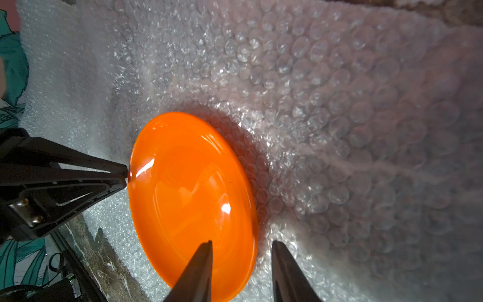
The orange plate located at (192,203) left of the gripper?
yes
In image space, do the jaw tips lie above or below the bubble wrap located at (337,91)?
below
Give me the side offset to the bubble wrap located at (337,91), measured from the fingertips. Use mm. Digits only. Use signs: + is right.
+52
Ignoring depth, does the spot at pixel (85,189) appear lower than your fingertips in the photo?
no
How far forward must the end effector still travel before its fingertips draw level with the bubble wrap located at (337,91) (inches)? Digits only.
1.3
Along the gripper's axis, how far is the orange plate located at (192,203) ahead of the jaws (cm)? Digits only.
5.0
